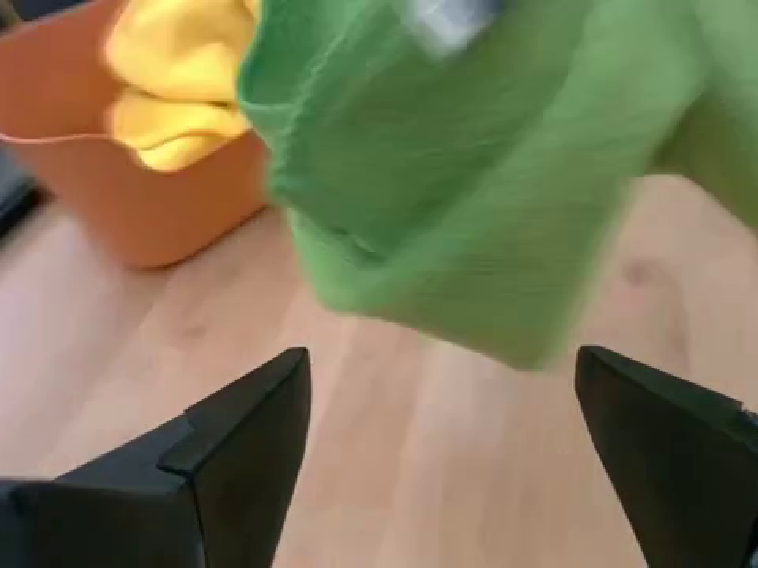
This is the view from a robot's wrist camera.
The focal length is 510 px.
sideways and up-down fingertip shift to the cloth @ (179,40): 17cm to the left, then 10cm up
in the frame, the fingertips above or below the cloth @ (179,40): below
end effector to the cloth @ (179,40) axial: 32cm
